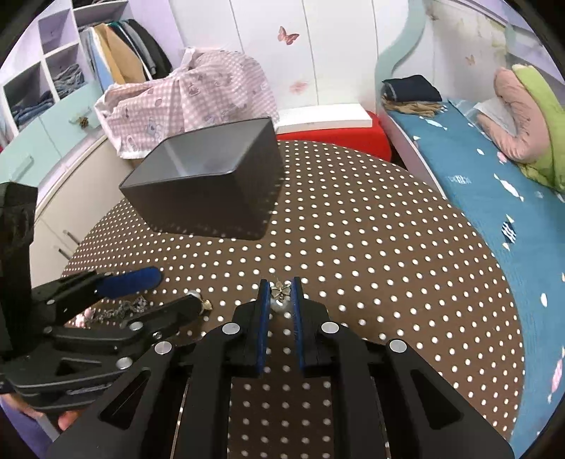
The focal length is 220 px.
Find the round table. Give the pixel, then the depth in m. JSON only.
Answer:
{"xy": [388, 247], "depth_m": 0.150}

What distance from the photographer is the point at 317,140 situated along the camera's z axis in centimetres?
106.1

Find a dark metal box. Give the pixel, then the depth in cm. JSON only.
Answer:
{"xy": [212, 191], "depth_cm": 14.6}

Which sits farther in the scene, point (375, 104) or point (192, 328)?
point (375, 104)

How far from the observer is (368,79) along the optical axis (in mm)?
1009

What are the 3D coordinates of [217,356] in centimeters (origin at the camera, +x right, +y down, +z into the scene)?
(-2.0, 4.0, 6.2)

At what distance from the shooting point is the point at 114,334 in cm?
7.7

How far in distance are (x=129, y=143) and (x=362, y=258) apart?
37.42 inches

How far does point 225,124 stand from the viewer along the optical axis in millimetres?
200

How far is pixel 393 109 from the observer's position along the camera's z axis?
0.927 meters

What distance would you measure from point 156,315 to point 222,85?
2.996ft

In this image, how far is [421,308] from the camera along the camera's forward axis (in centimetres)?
11.5

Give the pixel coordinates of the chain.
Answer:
[120, 311]

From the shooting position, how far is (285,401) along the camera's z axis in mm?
100

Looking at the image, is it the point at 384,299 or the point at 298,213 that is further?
the point at 298,213

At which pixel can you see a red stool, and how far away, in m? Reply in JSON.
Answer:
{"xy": [335, 134], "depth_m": 1.016}

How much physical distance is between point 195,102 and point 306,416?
79.4cm

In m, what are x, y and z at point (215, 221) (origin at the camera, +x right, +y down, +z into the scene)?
(-0.052, -0.011, 0.175)

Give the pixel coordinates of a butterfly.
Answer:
(281, 293)

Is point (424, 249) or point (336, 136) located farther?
point (336, 136)

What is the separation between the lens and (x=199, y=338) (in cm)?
13.5

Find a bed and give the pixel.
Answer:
(494,170)

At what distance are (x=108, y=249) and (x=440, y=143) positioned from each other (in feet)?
3.624
